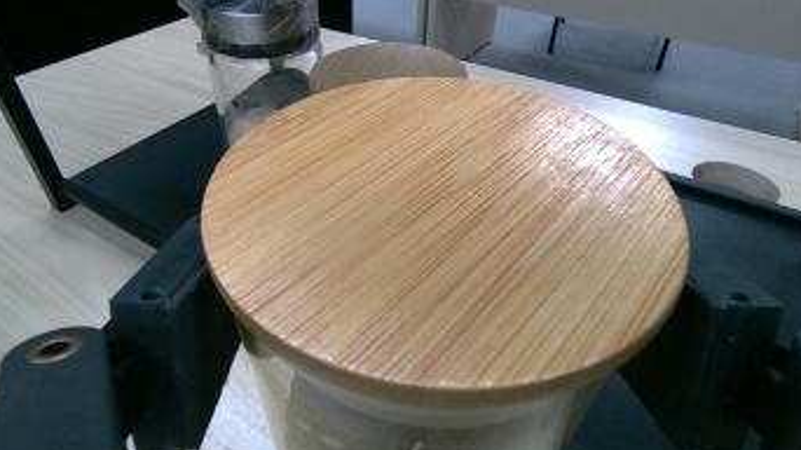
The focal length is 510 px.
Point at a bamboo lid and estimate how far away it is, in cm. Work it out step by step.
Pixel: (446, 247)
Edge pixels: (204, 241), (687, 241)
Apparent span = 687 - 204 = 483 px
Physical span ~ 5.4 cm
Depth = focal length * physical span / apparent span = 510 * 5.4 / 483 = 5.7 cm
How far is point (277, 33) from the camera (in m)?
0.230
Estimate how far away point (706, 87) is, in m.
1.872
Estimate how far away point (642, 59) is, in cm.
206.7
